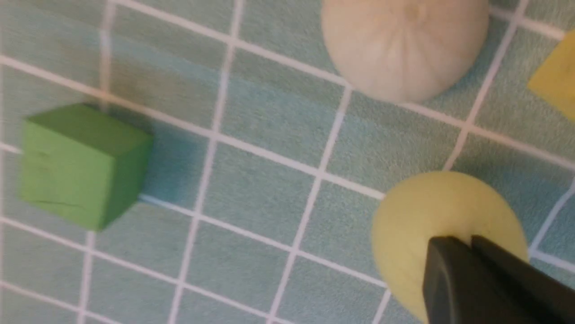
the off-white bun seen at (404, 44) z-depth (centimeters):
12.0
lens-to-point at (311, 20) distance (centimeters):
15.1
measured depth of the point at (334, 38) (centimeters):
12.4
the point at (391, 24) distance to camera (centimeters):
11.5
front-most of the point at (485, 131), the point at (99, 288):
point at (485, 131)
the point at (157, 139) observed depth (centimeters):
17.7
